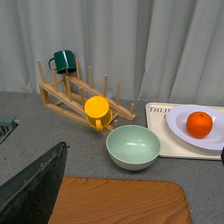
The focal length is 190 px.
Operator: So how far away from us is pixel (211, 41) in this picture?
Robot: About 60.6 centimeters.
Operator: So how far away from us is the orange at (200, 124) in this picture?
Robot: About 51.2 centimeters.
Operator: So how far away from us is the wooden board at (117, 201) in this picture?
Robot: About 37.3 centimeters.
